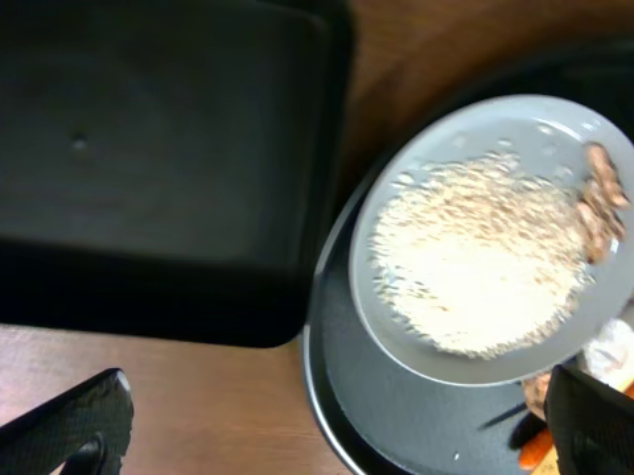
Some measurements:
Prompt: How much further from the lens than the point at <468, 83> is the point at <633, 334>?
Response: ~46 millimetres

Prompt: I'd like the distance from the camera to the point at <613, 33>.
Response: ~230 millimetres

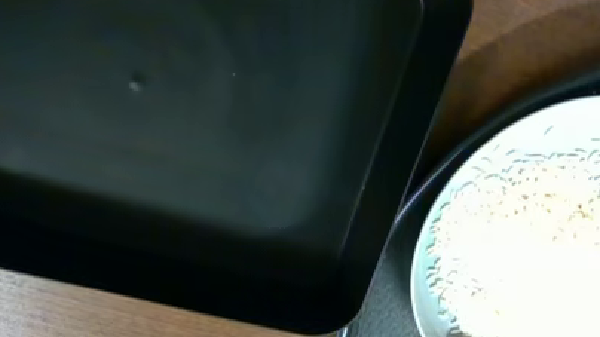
Prompt: I'd like the distance from the camera to the point at <421, 285>.
Response: ~260 millimetres

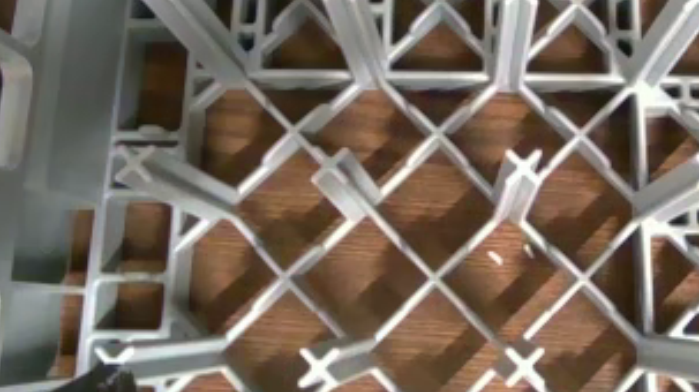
Prompt: I'd like the distance from the camera to the point at <197, 44>.
Response: ~297 millimetres

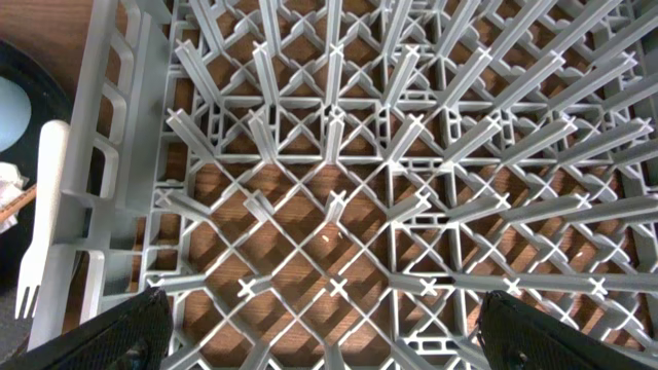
Prompt: I'd like the distance from the camera to the point at <47, 275>.
Response: ~194 millimetres

